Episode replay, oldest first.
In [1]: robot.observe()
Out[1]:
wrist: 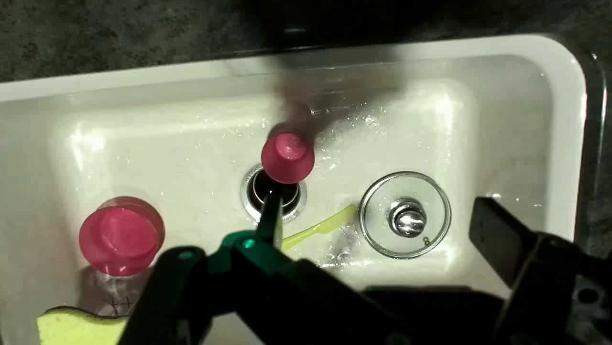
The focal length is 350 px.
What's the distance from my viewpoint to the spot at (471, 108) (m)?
Maybe 0.530m.
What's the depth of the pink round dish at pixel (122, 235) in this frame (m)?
0.584m or so.
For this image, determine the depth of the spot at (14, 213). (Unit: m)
0.485m from the camera.
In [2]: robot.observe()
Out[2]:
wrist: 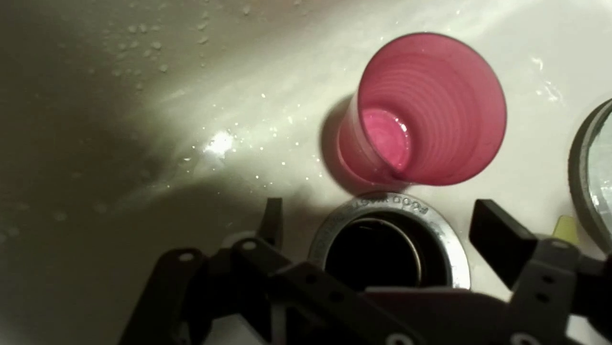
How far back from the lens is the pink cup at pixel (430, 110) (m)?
About 0.227m from the camera.
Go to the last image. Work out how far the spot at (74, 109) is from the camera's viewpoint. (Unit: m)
Somewhere near 0.222m.
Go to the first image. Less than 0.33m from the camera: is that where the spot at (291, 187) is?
No.
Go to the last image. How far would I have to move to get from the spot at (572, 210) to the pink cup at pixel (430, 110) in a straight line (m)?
I get 0.133m.
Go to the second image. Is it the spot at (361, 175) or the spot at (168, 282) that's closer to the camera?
Closer: the spot at (168, 282)
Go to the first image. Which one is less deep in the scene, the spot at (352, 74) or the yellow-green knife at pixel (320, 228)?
It looks like the spot at (352, 74) is nearer.
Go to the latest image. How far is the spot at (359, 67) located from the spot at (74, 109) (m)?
Around 0.191m.
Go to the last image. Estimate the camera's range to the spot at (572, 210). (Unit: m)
0.254m from the camera.
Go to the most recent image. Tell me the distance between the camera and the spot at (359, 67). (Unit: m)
About 0.255m from the camera.
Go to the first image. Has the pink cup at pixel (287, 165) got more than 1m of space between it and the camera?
No.
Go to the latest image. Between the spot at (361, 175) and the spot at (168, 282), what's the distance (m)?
Close to 0.157m.
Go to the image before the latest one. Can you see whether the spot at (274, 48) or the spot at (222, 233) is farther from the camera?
The spot at (222, 233).
